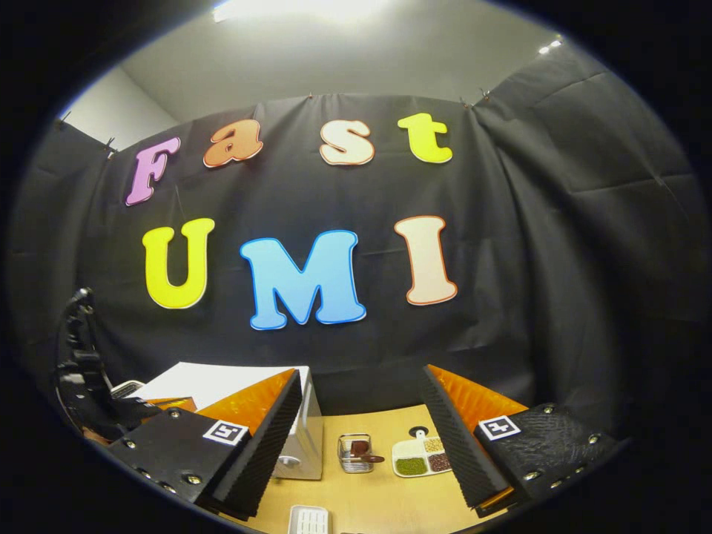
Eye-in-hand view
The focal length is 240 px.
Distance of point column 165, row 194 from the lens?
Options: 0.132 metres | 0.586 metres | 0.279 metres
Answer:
0.586 metres
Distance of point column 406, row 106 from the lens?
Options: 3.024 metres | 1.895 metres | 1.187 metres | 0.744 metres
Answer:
0.744 metres
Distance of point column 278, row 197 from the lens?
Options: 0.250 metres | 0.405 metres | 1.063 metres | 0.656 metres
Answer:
0.656 metres
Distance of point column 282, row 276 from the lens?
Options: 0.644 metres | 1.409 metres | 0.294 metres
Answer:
0.644 metres
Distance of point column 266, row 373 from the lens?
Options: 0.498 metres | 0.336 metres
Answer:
0.498 metres
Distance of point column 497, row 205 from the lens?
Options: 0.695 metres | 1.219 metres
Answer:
0.695 metres
